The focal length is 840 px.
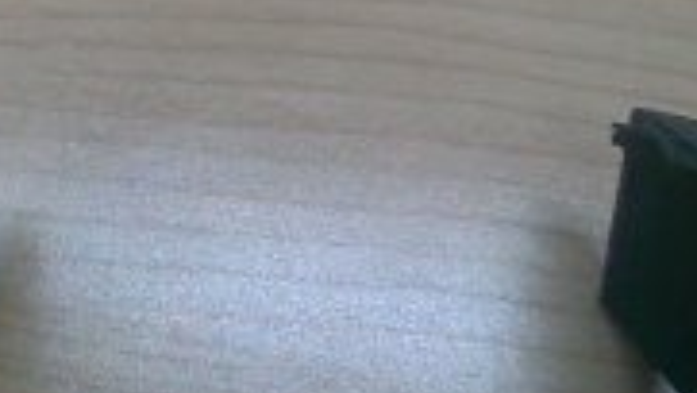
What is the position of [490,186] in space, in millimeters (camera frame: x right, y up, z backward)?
(18, 2, -116)

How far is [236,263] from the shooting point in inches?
4.21

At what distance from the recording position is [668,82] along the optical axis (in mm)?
126

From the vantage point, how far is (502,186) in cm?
11.6

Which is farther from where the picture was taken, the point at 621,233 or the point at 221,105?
the point at 221,105

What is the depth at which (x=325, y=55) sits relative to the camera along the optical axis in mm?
121

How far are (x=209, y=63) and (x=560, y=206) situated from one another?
0.169 ft

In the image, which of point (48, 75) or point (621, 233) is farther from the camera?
point (48, 75)

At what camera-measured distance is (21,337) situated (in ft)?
0.326

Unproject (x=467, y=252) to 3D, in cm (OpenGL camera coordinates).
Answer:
(1.5, -0.7, -11.2)

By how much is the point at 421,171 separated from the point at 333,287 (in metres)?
0.020

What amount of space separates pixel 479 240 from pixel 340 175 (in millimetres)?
20

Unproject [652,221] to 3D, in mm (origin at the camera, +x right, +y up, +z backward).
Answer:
(29, -2, -88)

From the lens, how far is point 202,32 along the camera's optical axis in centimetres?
12.0

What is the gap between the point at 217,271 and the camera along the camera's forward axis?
0.106 m

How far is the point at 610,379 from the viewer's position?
108 mm

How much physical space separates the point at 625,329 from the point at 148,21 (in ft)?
0.247

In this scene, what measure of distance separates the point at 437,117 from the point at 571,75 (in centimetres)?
2.1

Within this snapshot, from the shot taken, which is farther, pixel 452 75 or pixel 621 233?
pixel 452 75

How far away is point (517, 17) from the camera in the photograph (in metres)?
0.128
